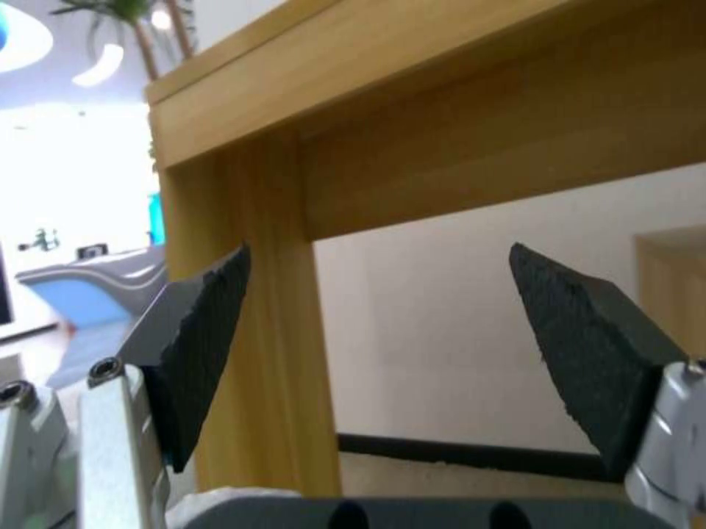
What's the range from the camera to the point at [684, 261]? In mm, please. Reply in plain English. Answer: The camera is separated from the point at [684, 261] by 439 mm.
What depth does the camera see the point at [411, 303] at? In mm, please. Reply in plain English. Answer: The camera's distance to the point at [411, 303] comes out to 1005 mm.
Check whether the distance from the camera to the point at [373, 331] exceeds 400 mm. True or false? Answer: True.
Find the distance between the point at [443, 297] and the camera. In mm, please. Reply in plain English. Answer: The point at [443, 297] lies at roughly 964 mm from the camera.
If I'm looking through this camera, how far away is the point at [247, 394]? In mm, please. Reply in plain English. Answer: The camera is separated from the point at [247, 394] by 591 mm.
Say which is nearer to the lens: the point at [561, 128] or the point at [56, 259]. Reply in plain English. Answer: Depth-wise, of the point at [561, 128] and the point at [56, 259], the nearer is the point at [561, 128].
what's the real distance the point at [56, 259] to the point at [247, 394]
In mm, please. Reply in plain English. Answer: The distance separating the point at [56, 259] and the point at [247, 394] is roughly 5133 mm.
